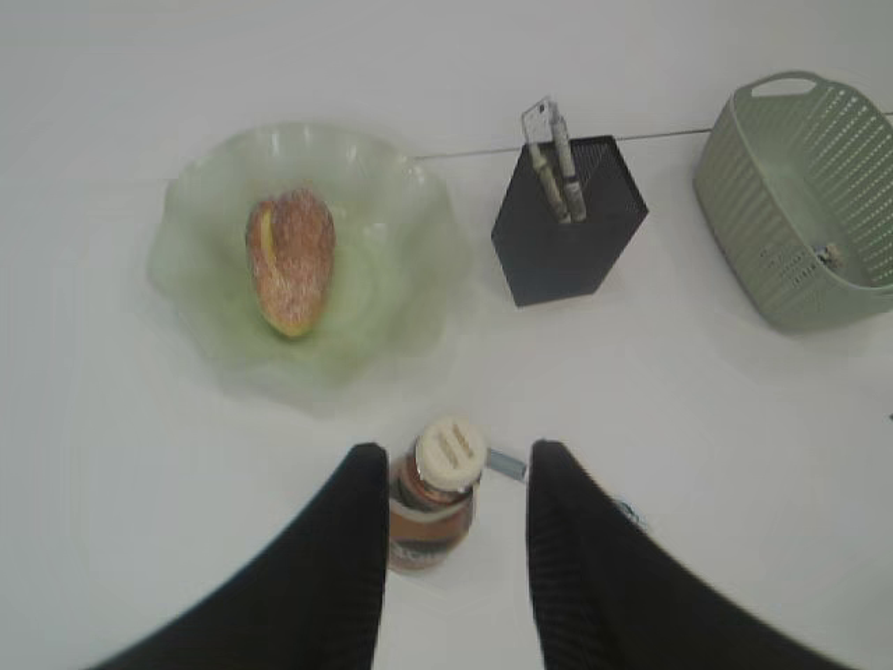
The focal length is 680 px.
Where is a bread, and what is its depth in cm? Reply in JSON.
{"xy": [289, 236], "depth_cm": 46.6}
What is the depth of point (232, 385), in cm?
47.6
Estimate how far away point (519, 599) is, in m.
0.44
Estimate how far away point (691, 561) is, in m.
0.47
